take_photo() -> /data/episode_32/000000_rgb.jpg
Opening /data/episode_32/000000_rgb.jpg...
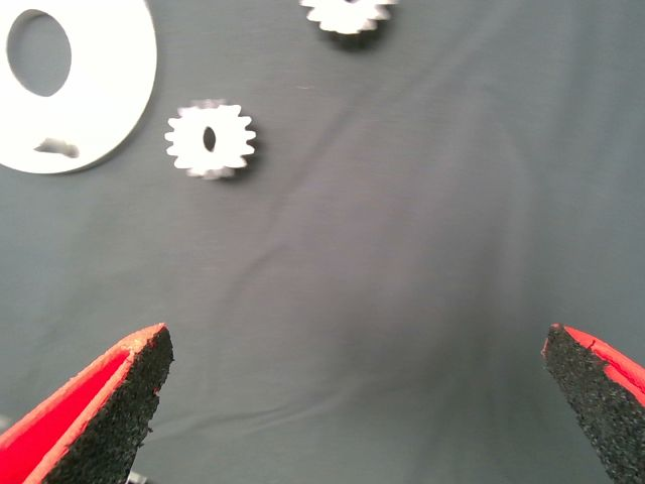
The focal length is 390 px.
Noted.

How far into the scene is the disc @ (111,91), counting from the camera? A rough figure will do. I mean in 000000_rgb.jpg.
about 0.23 metres
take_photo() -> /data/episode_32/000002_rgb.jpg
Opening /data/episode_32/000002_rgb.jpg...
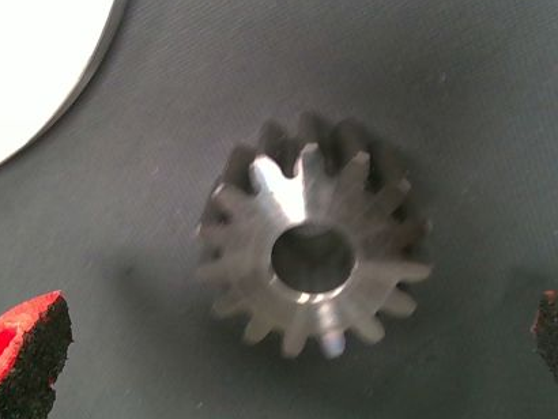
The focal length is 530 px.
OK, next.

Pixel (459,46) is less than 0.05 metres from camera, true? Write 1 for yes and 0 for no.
0
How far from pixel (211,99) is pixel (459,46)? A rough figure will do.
about 0.05 metres
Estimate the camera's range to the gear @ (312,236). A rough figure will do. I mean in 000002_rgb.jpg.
about 0.11 metres
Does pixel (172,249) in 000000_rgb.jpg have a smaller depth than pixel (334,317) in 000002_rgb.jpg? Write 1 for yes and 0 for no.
0
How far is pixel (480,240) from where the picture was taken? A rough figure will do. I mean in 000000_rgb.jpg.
about 0.22 metres
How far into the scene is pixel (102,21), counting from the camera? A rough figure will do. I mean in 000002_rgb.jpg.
about 0.09 metres
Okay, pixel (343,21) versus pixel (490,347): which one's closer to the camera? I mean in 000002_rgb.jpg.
pixel (343,21)
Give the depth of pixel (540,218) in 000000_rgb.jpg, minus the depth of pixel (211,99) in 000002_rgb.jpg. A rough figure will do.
0.11 metres
